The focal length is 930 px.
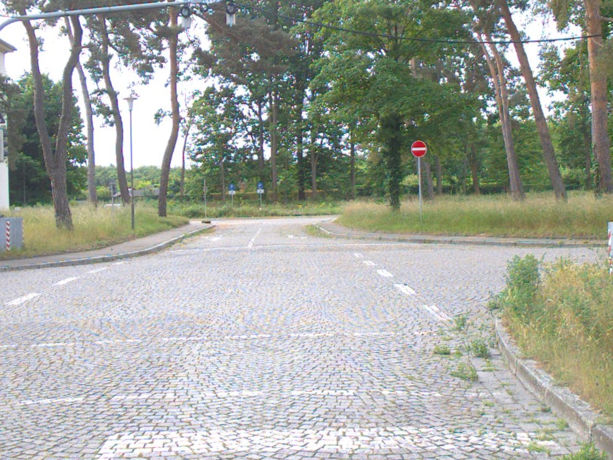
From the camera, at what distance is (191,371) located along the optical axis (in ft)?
27.1

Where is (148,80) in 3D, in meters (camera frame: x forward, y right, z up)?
(59.14, -10.10, 9.13)

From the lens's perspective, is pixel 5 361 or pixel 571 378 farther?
pixel 5 361

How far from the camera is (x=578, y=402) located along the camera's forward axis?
6.53m

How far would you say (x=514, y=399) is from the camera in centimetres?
714

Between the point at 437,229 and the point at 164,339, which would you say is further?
the point at 437,229

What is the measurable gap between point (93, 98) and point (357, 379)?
40.9m

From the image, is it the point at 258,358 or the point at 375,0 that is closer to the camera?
the point at 258,358

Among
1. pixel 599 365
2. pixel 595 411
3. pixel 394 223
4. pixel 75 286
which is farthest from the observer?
pixel 394 223

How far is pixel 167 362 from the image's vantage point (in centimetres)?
865

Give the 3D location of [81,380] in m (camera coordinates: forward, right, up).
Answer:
(7.90, -1.91, -1.21)

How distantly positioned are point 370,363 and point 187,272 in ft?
36.8

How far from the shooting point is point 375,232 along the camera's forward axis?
37.4 metres

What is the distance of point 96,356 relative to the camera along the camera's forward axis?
9.31 meters

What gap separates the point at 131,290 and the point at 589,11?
73.9ft

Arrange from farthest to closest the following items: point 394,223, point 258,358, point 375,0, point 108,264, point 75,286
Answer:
point 375,0 > point 394,223 > point 108,264 > point 75,286 > point 258,358

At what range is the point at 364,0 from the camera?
130 feet

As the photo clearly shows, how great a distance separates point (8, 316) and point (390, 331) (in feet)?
18.8

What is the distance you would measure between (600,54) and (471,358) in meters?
23.2

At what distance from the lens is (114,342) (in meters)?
10.2

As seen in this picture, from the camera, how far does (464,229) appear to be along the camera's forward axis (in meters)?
32.4

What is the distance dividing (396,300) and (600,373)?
22.2ft

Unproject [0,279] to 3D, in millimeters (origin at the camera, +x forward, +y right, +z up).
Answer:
(19797, -6520, -1001)
